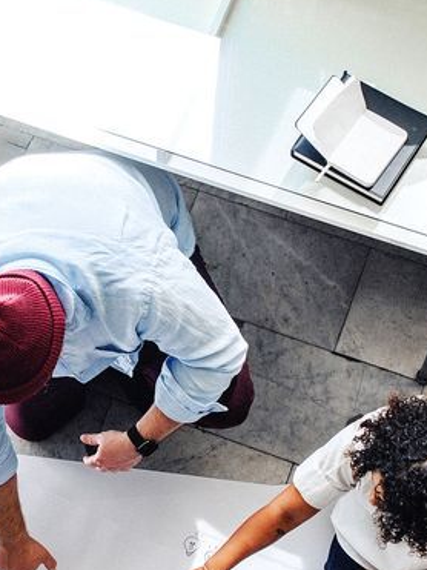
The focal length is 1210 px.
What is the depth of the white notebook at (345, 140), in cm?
227.0
